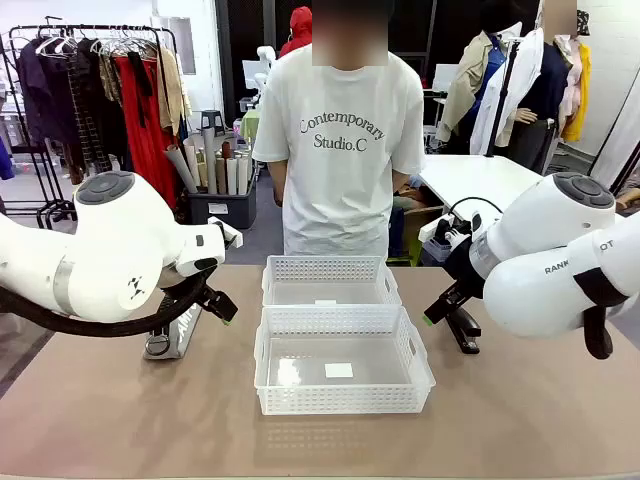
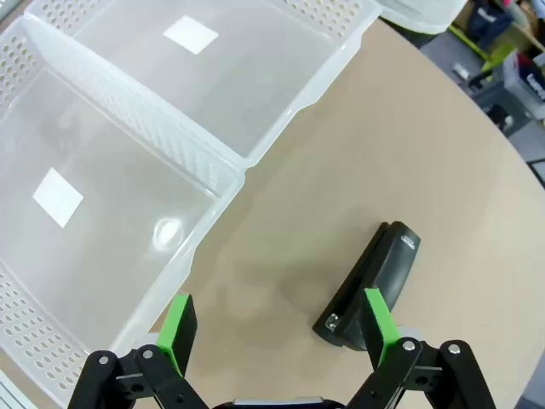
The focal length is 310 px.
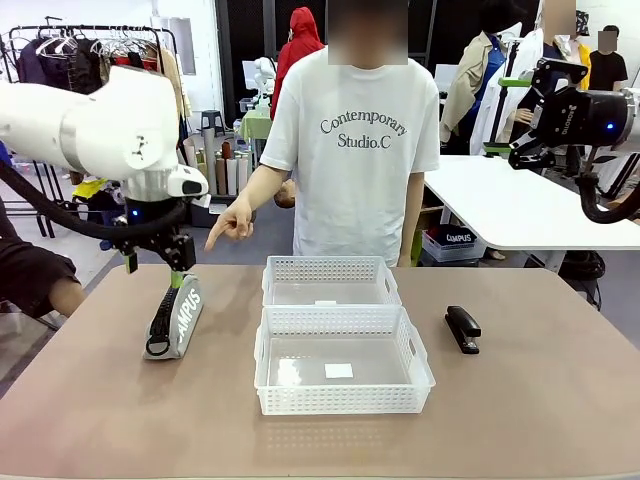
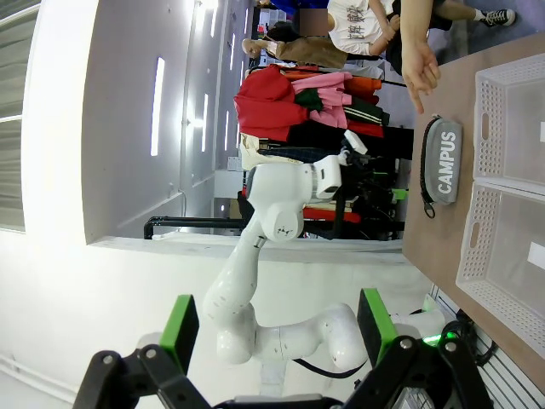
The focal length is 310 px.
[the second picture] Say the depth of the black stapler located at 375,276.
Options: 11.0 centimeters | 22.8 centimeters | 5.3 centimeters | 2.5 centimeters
22.8 centimeters
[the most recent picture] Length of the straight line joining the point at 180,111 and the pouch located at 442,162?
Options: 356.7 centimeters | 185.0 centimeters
356.7 centimeters
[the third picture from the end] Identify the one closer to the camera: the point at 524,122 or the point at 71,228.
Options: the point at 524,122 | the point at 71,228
the point at 71,228
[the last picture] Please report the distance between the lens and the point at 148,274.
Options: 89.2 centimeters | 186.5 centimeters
186.5 centimeters
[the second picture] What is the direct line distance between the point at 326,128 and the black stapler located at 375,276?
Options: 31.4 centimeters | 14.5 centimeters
14.5 centimeters
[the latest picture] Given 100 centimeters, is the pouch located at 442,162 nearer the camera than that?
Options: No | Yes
Yes
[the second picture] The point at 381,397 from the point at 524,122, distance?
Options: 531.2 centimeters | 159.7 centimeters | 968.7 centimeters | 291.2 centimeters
159.7 centimeters
